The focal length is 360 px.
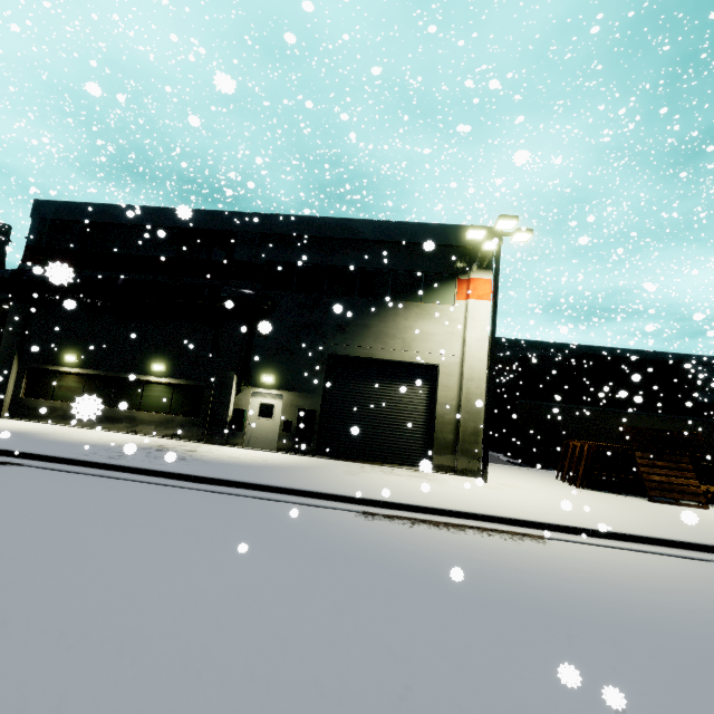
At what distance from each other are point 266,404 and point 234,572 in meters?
11.4

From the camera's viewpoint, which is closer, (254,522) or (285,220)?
(254,522)

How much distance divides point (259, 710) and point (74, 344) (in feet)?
64.3

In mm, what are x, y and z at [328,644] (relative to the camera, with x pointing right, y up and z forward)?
(-303, -3058, 3801)

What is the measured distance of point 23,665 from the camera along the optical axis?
10.1ft

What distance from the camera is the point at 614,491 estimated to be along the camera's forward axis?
1384 centimetres

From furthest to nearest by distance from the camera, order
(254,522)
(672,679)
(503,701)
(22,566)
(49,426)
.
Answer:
1. (49,426)
2. (254,522)
3. (22,566)
4. (672,679)
5. (503,701)

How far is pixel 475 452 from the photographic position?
14859 millimetres

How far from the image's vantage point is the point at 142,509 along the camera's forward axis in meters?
7.23

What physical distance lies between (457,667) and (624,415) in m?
22.7

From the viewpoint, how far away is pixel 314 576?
5238 mm

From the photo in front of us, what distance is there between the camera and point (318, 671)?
3.39 metres

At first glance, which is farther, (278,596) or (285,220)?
(285,220)

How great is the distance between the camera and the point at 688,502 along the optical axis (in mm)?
13711

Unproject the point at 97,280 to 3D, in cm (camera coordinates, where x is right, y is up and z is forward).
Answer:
(-1183, 349, 1628)

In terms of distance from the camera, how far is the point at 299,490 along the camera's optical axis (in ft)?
30.1

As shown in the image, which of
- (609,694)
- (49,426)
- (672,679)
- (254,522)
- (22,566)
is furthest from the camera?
(49,426)

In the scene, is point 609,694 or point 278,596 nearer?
point 609,694

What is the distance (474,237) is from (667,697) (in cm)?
1410

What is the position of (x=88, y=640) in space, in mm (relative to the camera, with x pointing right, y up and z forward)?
(-2601, -2753, 3461)

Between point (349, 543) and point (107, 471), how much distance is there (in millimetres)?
7197

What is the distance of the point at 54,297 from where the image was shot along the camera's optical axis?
17.7m

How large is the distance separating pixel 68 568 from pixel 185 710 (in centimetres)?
311
